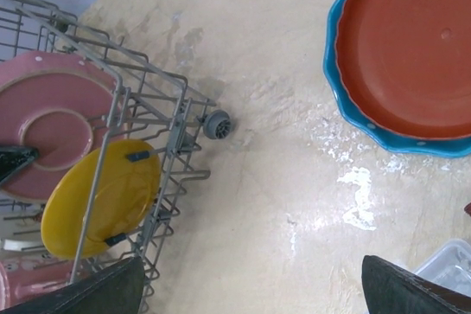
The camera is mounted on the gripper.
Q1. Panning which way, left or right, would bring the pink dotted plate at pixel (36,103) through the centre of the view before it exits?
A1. left

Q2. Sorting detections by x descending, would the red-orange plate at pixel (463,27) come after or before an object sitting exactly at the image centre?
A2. before

